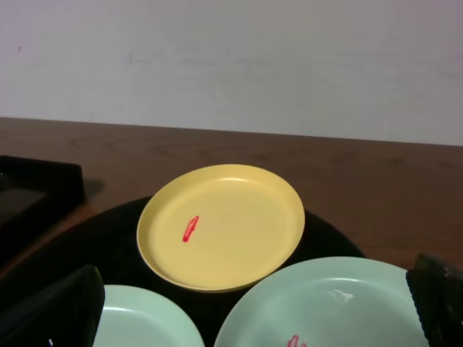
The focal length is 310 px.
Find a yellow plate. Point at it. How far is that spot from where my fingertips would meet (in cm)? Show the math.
Where the fingertips would meet: at (247, 287), depth: about 9.5 cm
Yellow plate: at (220, 225), depth: about 36.0 cm
Ahead = object depth - fingertip depth = 36.0 - 9.5 = 26.5 cm
Right of the fingertips: about -3.1 cm
Down from the fingertips: about 2.6 cm
Total distance = sqrt(ahead^2 + right^2 + down^2) = sqrt(26.5^2 + (-3.1)^2 + 2.6^2) = 26.8 cm
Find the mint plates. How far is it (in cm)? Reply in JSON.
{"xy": [144, 323], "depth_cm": 26.4}
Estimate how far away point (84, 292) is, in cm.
8.6
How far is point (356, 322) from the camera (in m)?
0.253
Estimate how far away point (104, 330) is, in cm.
25.8
